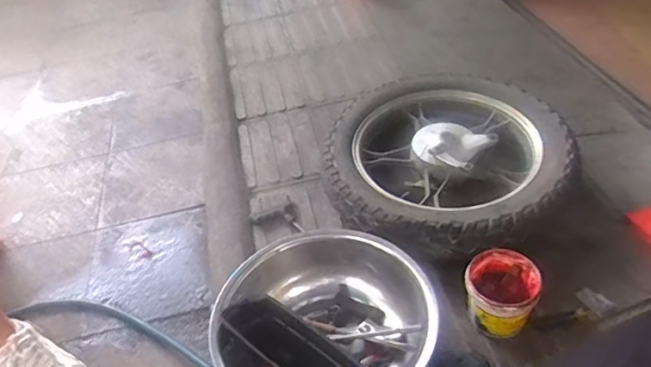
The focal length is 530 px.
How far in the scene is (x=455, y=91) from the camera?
134.2 centimetres

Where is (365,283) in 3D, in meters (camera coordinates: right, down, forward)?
(0.076, 0.190, 1.004)

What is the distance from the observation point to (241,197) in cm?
127.7

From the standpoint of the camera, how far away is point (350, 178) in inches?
44.89

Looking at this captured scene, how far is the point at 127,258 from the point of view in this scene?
119.8 cm

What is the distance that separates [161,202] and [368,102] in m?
0.571

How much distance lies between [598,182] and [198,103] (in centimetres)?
110.0

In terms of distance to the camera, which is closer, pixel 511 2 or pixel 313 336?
pixel 313 336

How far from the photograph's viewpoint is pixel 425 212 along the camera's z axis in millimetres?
1054

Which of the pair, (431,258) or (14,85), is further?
(14,85)

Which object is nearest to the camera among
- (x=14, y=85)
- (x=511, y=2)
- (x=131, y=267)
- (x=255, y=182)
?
(x=131, y=267)

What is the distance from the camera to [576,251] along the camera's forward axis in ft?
3.855

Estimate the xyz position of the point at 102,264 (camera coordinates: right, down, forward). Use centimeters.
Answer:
(-50.3, 18.1, 119.2)

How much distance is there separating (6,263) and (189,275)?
17.51 inches

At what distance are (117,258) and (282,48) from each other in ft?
2.892

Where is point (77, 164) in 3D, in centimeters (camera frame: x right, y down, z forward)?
(-67.1, -5.3, 143.6)

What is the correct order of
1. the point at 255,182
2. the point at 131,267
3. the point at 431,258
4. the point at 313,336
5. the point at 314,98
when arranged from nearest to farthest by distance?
the point at 313,336 < the point at 431,258 < the point at 131,267 < the point at 255,182 < the point at 314,98

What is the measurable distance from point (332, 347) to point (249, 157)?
623 mm

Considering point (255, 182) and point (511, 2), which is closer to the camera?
point (255, 182)

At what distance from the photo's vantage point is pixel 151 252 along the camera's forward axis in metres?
1.198

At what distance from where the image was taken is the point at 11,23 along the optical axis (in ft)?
6.769

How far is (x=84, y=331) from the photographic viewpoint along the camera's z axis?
107.2 cm

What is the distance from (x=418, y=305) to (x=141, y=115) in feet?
3.430
